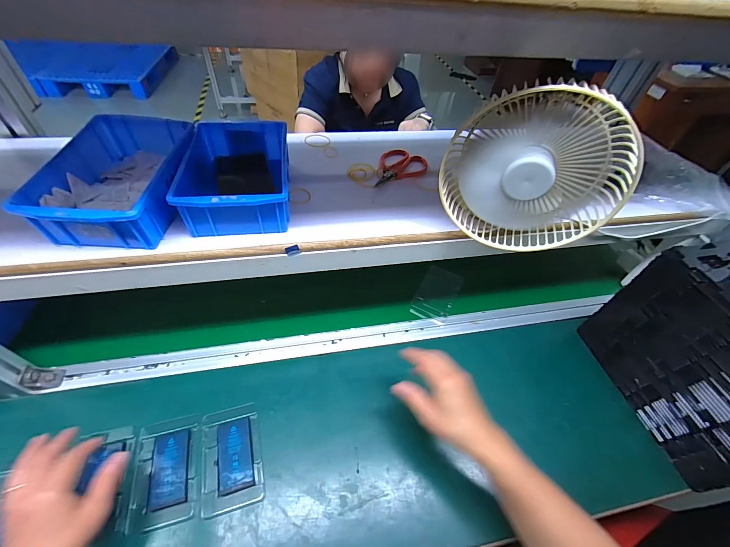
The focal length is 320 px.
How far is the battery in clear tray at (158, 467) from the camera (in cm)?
43.0
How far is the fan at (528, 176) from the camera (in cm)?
38.4
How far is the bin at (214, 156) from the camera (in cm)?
44.4
